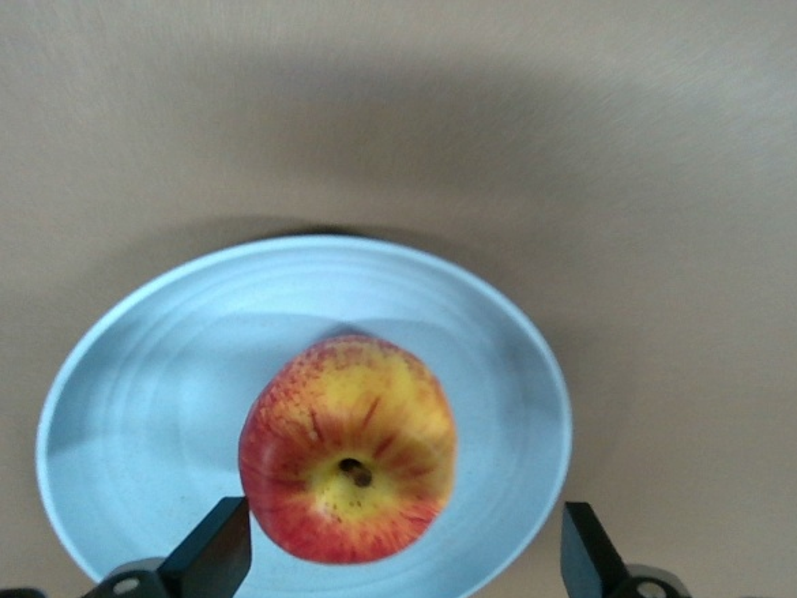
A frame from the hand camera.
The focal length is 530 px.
The plate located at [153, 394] - right of the hand or not?
No.

The small red-and-yellow apple - right of the hand or not?
No.

quick one: wrist camera frame, up or down for the fingers to point at the small red-and-yellow apple
up

Tool tip moves 2.1 inches along its heading. Still short of the plate afterwards?
No.

